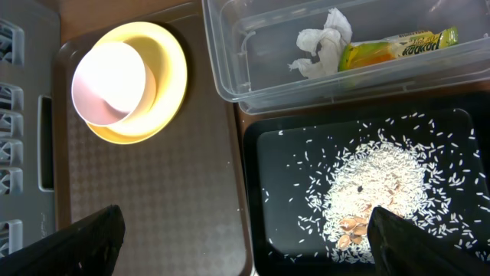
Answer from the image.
Input: In this image, is the yellow plate near 157,46 less than 480 millimeters from the tips of the fingers? Format: JSON
Output: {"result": true}
Input: How far ahead along the tool axis is the black tray near 460,112 from the TCP in millimetres? No need to be exact. Format: JSON
Output: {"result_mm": 194}
Input: Is the black tray near 460,112 right of the gripper or left of it? Format: JSON
Output: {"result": "right"}
